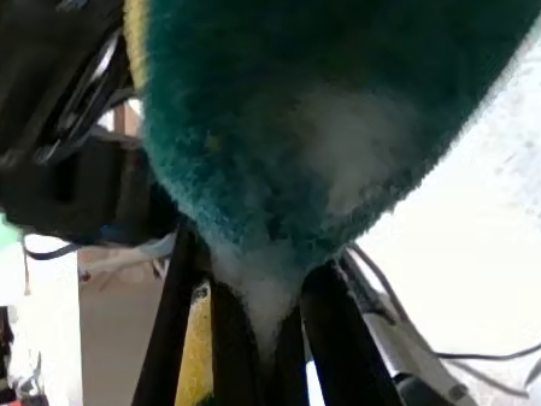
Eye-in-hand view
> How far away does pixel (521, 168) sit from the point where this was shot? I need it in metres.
I'd say 0.391 m.
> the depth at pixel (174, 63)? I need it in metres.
It's about 0.093 m away.
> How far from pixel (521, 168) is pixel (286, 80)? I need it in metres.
Close to 0.320 m.
